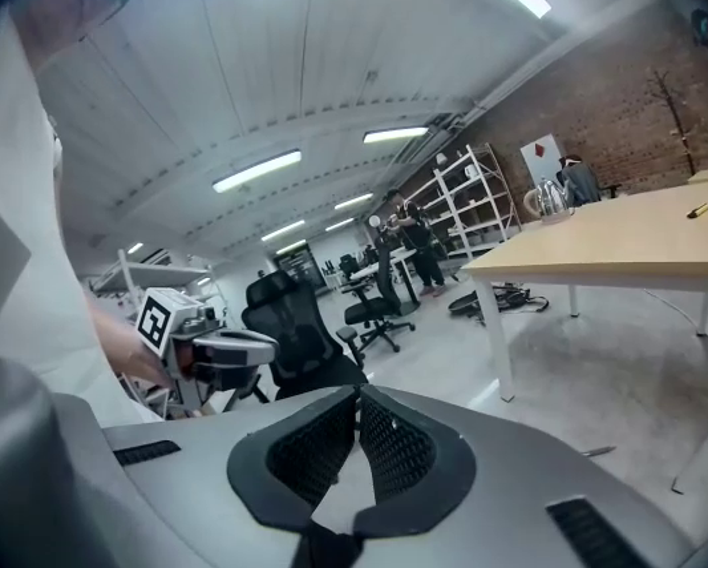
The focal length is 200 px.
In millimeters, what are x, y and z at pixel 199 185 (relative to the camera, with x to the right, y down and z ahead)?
(-2173, -1408, 2291)

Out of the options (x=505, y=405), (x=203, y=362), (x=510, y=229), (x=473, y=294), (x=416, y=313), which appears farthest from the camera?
(x=510, y=229)

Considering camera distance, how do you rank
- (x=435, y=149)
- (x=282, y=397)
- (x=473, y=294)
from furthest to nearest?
(x=435, y=149) → (x=473, y=294) → (x=282, y=397)

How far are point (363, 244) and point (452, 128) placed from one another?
3.318 meters

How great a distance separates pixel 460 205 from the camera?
3929 millimetres

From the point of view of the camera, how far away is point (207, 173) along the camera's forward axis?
2162 millimetres

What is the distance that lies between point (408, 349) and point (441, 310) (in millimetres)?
744

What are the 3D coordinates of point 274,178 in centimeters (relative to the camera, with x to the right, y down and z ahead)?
(-139.3, -184.9, 318.5)

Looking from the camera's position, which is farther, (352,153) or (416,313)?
(352,153)

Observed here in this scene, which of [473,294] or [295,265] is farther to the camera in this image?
[295,265]

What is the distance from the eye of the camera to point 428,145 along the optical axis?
3.575 metres

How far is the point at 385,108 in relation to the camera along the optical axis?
2281mm

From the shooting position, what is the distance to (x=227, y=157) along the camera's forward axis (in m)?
1.882

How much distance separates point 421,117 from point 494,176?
164.4 centimetres

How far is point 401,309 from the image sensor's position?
108.39 inches

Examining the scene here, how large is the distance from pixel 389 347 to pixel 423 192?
4095mm

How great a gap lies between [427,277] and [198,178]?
350.4 cm

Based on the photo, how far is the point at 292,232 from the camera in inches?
197.17

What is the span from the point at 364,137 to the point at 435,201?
2.358 m

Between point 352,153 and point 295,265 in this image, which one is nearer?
point 352,153

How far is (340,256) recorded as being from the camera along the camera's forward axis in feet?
16.678

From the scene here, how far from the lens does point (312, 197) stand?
461.9cm

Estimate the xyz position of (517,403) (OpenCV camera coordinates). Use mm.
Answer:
(795, 574, 718)
